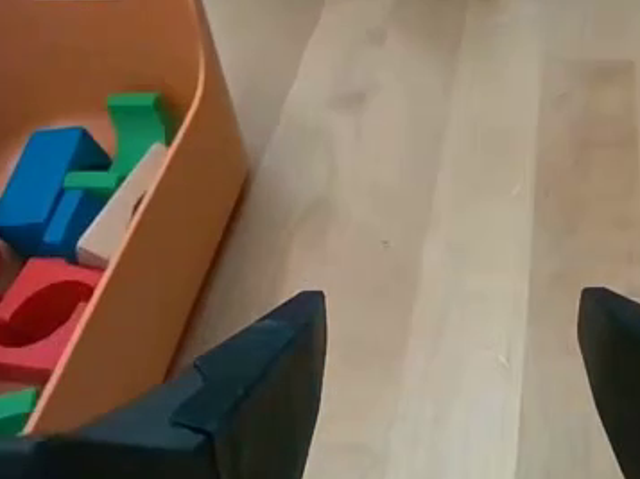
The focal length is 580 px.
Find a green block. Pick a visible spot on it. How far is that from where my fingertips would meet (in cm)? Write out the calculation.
Where the fingertips would meet: at (453, 326), depth ≈ 11.0 cm
Green block: at (140, 126), depth ≈ 28.8 cm
Forward = object depth - fingertip depth = 28.8 - 11.0 = 17.8 cm
Right of the fingertips ≈ -13.9 cm
Down from the fingertips ≈ -6.8 cm
Distance = √(forward² + right² + down²) = √(17.8² + (-13.9)² + (-6.8)²) = 23.6 cm
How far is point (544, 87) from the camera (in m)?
0.307
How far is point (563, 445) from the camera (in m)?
0.207
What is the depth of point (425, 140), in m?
0.298
